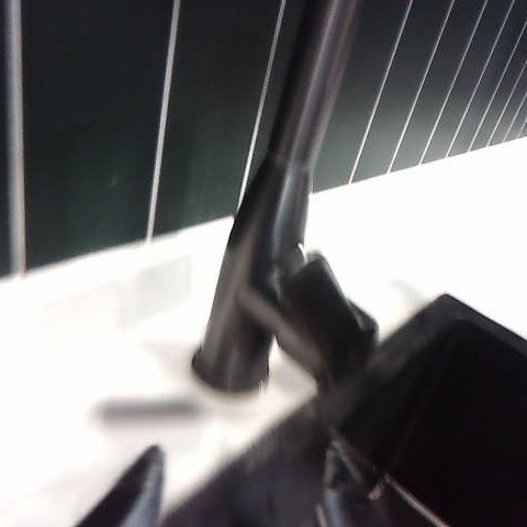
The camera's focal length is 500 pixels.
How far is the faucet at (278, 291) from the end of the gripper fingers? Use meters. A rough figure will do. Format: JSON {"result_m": 0.15}
